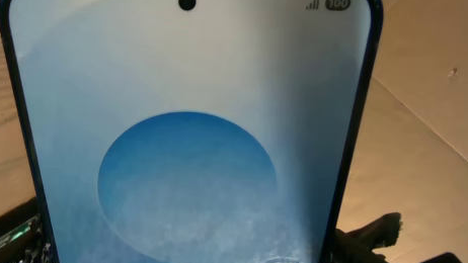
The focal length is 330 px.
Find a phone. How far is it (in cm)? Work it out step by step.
Location: (191, 74)
Edges: (25, 141), (354, 141)
Apparent span = 354 − 25 = 329 px
True span ≈ 7.3 cm
Depth = focal length × true span / apparent span = 330 × 7.3 / 329 = 7.3 cm
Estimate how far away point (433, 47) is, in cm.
71.6
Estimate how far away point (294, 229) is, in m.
0.081
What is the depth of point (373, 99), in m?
0.793
